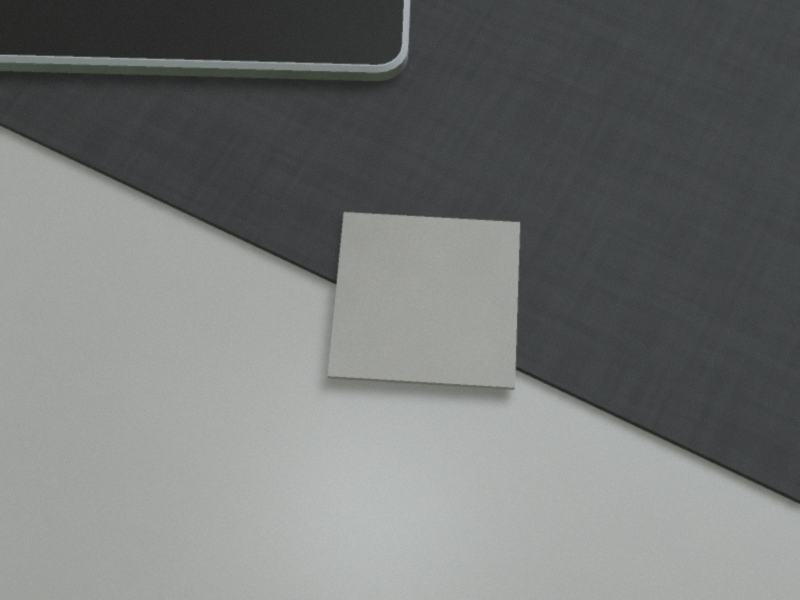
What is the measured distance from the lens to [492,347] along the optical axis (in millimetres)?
380

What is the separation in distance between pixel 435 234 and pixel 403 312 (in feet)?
0.096

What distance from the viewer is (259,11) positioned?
42.6cm

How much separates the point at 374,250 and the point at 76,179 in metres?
0.103

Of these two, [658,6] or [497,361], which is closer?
[497,361]

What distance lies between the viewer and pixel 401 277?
39.0 centimetres

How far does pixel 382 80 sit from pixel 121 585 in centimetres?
18.5

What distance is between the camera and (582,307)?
0.388 m

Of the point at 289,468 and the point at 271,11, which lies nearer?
the point at 289,468

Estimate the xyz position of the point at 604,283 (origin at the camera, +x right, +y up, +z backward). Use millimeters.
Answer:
(64, 5, -391)

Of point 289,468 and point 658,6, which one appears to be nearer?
point 289,468

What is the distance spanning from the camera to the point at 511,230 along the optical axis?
39.7 cm

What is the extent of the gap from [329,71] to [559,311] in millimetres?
113

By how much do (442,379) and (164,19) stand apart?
0.160 meters

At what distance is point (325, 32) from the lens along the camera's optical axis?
42.2 centimetres

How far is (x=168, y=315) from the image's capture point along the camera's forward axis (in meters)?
0.390

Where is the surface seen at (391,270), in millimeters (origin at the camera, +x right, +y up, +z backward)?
(-3, 9, -391)

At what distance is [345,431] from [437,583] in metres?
0.053

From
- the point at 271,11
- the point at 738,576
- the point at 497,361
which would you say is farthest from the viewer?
the point at 271,11

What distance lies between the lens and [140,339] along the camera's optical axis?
387 millimetres

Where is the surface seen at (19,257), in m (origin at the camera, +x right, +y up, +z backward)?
(-0.122, 0.014, -0.399)

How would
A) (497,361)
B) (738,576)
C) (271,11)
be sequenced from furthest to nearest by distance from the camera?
1. (271,11)
2. (497,361)
3. (738,576)

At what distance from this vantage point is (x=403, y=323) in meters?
0.383
